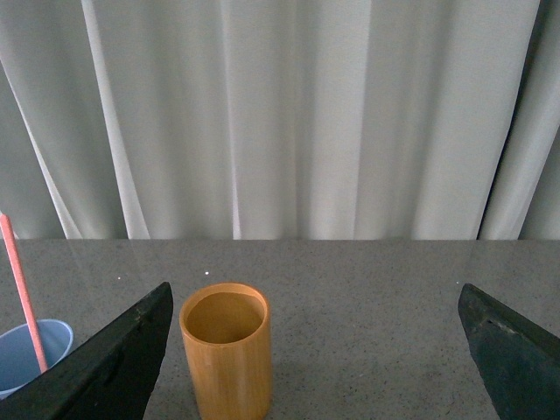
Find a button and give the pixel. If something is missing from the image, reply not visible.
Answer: not visible
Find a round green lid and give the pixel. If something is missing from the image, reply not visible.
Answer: not visible
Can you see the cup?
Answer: Yes
